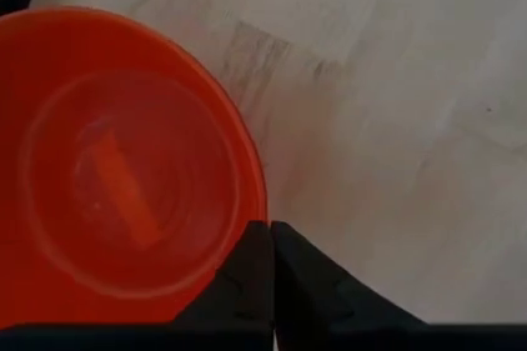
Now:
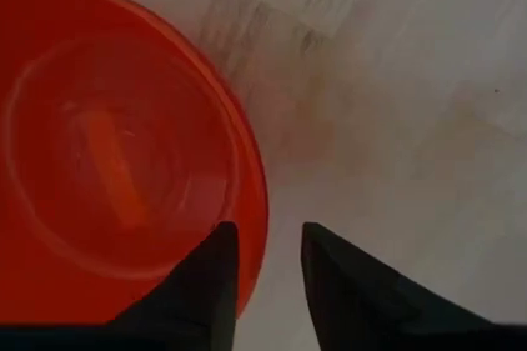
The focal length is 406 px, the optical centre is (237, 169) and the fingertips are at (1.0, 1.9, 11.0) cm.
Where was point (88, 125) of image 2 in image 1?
[101, 150]
